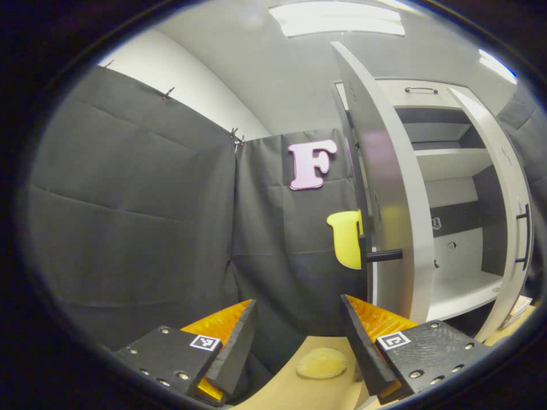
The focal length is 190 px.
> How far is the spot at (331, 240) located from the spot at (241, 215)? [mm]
493 millimeters
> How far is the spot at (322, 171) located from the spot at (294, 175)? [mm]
152 millimeters
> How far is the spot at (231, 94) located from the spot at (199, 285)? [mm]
2340 millimeters
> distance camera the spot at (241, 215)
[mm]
Its depth is about 979 millimeters.
